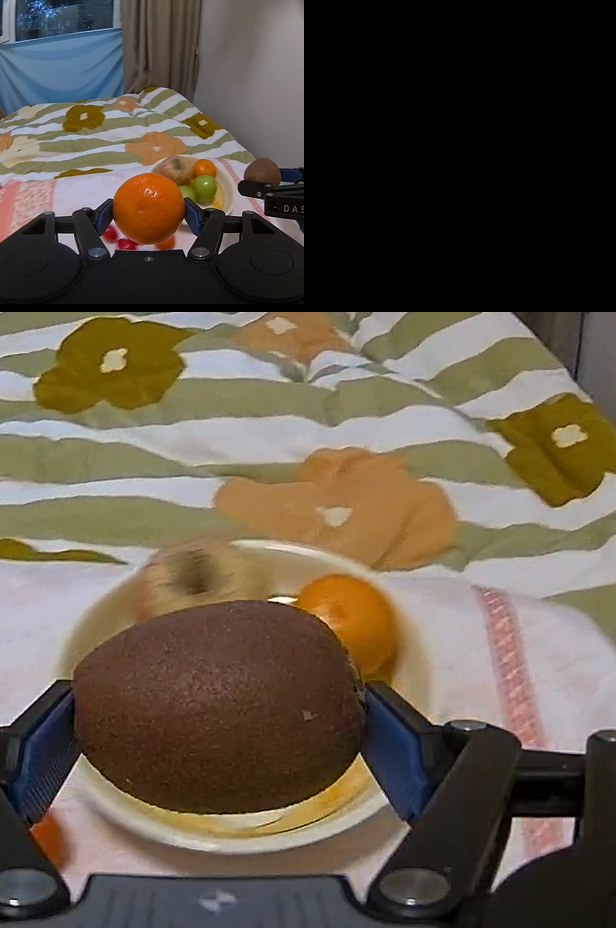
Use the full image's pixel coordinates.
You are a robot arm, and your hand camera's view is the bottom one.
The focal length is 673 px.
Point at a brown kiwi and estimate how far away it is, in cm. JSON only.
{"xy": [220, 705], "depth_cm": 11.6}
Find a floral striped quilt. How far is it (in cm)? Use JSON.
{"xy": [116, 405], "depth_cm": 95.3}
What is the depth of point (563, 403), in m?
0.890
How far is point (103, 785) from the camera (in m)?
0.282
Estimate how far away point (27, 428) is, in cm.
94.2
